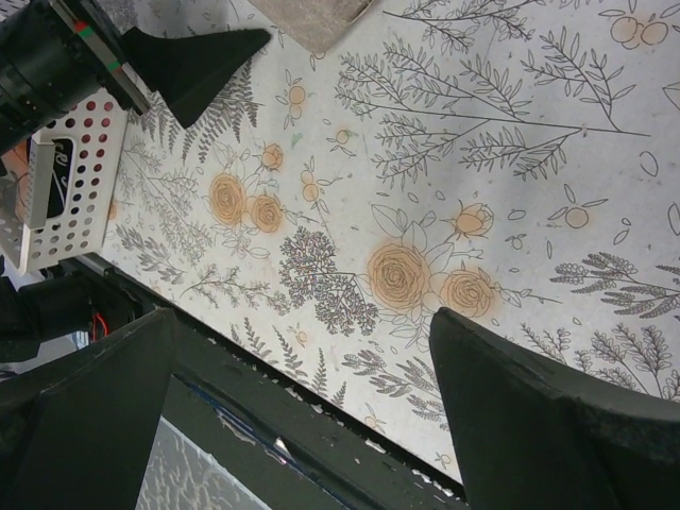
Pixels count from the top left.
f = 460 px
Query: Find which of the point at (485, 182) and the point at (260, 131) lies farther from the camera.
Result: the point at (260, 131)
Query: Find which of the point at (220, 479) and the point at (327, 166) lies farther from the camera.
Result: the point at (220, 479)
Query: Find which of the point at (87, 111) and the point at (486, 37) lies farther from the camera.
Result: the point at (87, 111)
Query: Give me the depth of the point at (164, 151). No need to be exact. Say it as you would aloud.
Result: thirty-seven centimetres
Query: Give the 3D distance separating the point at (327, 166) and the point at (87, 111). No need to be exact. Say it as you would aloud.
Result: twenty-two centimetres
